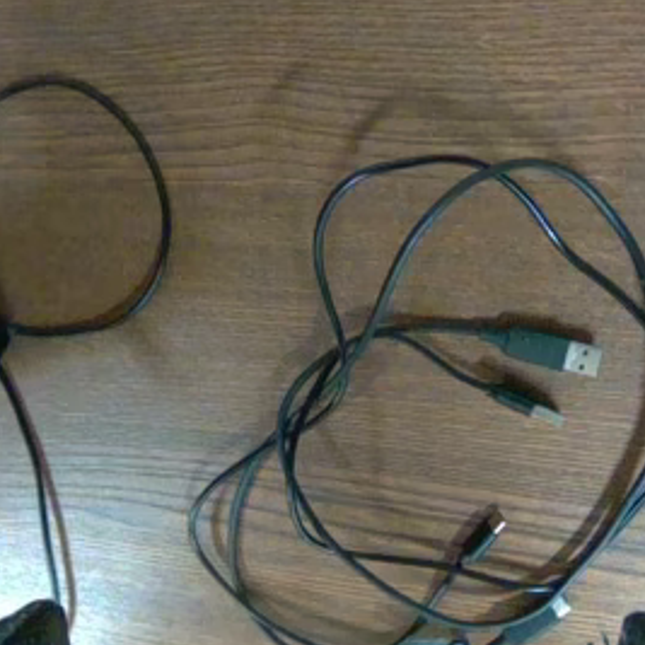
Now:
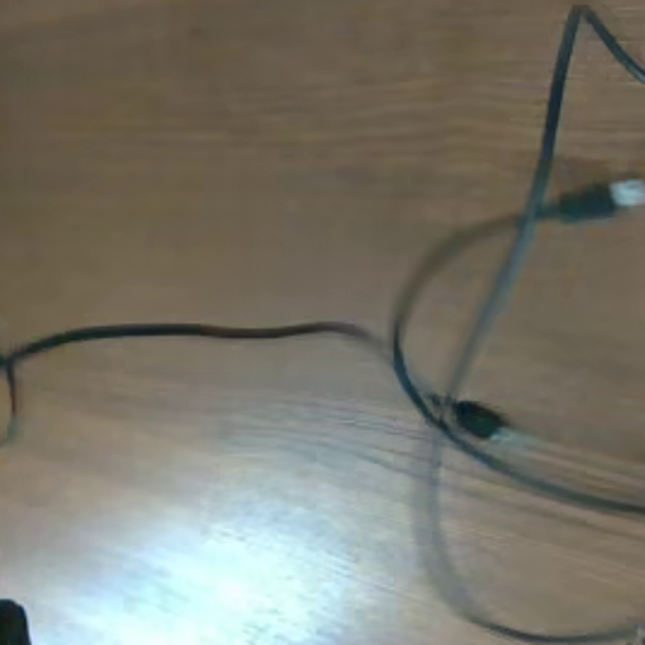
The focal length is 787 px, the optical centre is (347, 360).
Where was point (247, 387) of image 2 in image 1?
[17, 441]
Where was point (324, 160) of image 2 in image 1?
[95, 172]
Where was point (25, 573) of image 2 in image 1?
out of view
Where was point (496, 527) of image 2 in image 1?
[327, 571]
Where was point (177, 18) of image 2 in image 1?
out of view
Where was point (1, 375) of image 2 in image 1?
out of view
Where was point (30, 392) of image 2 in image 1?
out of view
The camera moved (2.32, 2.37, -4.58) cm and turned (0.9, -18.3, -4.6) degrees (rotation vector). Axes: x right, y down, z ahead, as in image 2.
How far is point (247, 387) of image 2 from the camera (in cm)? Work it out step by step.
In image 1: (17, 441)
Lens distortion: small
With the camera's turn undone = (17, 441) rotated by (-0.9, 18.3, 4.6) degrees = (280, 432)
Disparity in y = 432 - 387 = 45 px
Pixels from centre = 432 - 360 = 72 px
Depth = (focal length * move down - pixels from centre * move ahead) / disparity = (787 * 2.37 - 72 * (-4.58)) / 45 = (1865.19 - (-329.76)) / 45 = 2194.95 / 45 = 48.8 cm
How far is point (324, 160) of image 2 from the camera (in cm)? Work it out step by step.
In image 1: (95, 172)
Lens distortion: small
With the camera's turn undone = (95, 172) rotated by (-0.9, 18.3, 4.6) degrees = (369, 184)
Disparity in x = 369 - 324 = 45 px
Pixels from centre = 369 - 347 = 22 px
Depth = (focal length * move right - pixels from centre * move ahead) / disparity = (787 * 2.32 - 22 * (-4.58)) / 45 = (1825.84 - (-100.76)) / 45 = 1926.6 / 45 = 42.8 cm
